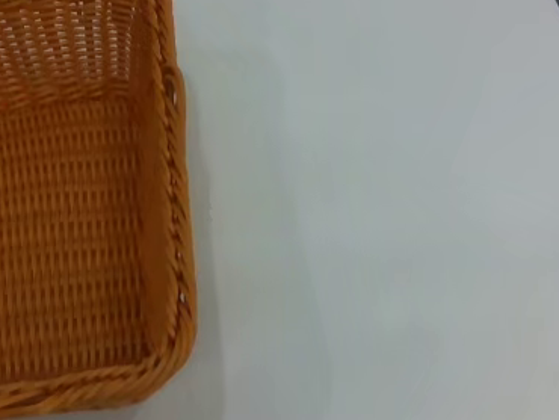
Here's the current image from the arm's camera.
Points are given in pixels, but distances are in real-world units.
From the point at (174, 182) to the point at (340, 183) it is 14.0 centimeters.
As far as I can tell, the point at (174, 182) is 49.2 centimeters from the camera.
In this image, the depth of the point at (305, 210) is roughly 58.4 centimeters.
